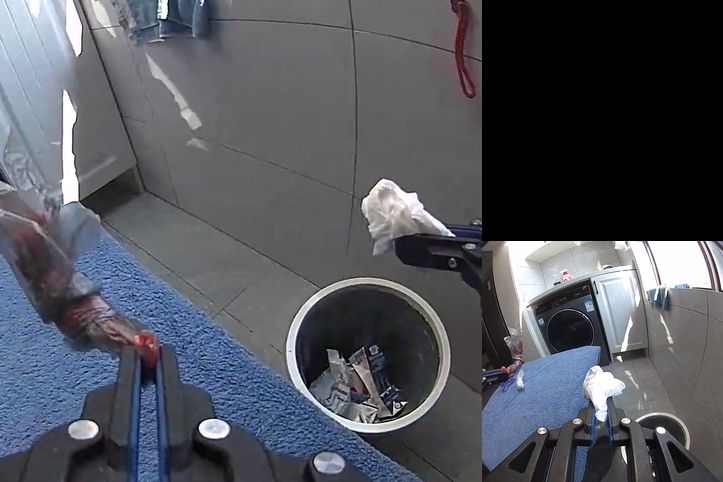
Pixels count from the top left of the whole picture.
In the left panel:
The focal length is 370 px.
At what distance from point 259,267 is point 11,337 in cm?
72.8

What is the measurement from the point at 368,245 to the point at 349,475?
0.685 metres

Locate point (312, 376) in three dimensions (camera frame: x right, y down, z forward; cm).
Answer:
(13.2, 22.7, 60.9)

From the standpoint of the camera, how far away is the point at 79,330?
0.131 m

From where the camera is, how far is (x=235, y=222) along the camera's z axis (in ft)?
3.297

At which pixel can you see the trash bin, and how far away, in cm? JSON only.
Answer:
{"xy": [300, 329], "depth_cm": 52.7}

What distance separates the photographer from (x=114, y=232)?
3.740ft

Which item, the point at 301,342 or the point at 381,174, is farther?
the point at 381,174

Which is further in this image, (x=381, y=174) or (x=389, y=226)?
(x=381, y=174)

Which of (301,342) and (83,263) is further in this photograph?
(301,342)

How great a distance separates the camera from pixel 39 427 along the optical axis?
0.765 feet

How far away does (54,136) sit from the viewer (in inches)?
36.74

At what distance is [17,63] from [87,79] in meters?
0.219

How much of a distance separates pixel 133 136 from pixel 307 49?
2.399ft

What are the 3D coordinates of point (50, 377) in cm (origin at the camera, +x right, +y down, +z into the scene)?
(-15.5, 11.5, 26.8)

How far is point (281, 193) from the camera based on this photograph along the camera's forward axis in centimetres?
81.0

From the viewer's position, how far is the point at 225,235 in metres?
1.075

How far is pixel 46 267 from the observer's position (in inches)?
4.87
